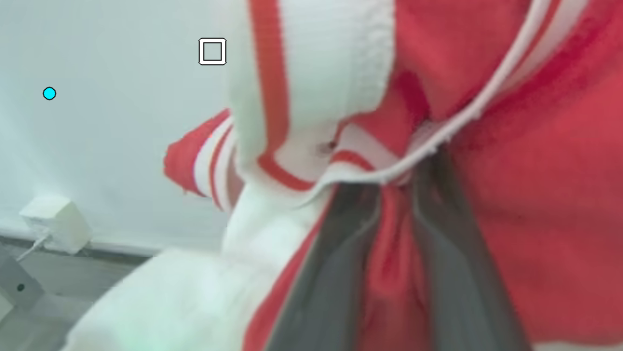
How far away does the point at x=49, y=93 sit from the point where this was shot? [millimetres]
679
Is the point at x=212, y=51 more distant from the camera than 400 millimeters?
yes
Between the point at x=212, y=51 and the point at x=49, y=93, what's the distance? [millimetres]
293
